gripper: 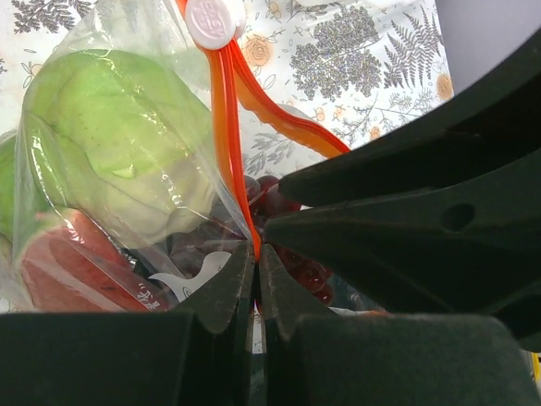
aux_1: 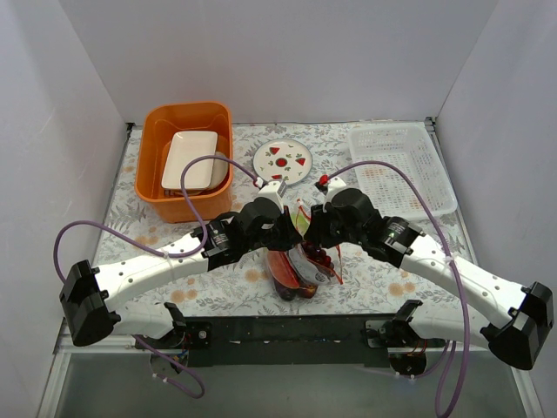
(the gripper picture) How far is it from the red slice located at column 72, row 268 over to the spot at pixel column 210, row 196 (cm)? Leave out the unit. 7.1
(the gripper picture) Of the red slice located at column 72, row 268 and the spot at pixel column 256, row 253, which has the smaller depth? spot at pixel column 256, row 253
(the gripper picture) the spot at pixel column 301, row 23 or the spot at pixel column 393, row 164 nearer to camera spot at pixel column 393, row 164
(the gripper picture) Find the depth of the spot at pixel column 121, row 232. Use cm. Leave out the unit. 15.5
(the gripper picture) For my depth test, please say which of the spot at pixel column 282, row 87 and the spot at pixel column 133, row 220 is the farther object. spot at pixel column 282, row 87
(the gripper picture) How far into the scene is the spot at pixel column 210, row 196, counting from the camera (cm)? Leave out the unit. 15.3
